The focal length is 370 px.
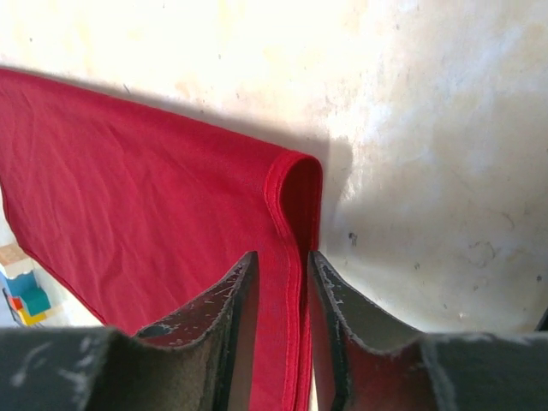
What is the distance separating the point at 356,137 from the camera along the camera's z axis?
126mm

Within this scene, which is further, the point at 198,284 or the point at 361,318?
the point at 198,284

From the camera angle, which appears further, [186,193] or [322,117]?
[186,193]

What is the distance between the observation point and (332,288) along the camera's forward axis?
0.103m

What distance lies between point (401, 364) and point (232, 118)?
5.51 inches

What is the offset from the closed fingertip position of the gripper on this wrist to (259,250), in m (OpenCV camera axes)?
(-0.011, 0.000, 0.026)

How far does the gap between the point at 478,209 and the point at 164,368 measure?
97 millimetres

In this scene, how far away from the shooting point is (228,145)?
0.158m

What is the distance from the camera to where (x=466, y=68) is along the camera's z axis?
9.7cm

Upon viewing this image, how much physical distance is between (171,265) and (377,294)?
14.6 centimetres

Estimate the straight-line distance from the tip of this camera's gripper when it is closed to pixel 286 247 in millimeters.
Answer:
8

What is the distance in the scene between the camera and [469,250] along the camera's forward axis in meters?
0.111

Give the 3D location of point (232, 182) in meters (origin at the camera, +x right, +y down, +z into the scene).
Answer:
(-0.018, -0.010, 0.162)

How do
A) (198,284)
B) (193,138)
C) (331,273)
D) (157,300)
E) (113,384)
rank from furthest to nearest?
(157,300)
(198,284)
(193,138)
(331,273)
(113,384)

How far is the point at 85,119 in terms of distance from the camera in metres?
0.248

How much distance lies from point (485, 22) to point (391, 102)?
0.105 feet

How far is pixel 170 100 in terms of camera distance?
0.190 metres

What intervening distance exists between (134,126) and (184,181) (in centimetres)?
4.3

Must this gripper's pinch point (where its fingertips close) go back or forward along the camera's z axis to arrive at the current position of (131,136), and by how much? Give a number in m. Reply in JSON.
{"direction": "forward", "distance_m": 0.066}

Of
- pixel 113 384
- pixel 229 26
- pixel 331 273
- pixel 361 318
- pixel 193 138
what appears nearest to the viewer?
pixel 113 384

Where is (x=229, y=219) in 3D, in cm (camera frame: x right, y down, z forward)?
(-2.1, 0.7, 18.3)

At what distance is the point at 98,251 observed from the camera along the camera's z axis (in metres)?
0.319

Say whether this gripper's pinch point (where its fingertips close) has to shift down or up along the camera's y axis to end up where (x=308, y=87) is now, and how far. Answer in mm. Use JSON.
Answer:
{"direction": "up", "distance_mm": 64}

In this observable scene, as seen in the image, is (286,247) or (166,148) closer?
(286,247)

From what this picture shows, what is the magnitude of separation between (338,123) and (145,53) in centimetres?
11.8

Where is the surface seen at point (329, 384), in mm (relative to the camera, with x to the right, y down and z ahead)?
(12, 39, 80)

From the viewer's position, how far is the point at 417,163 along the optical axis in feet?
0.375
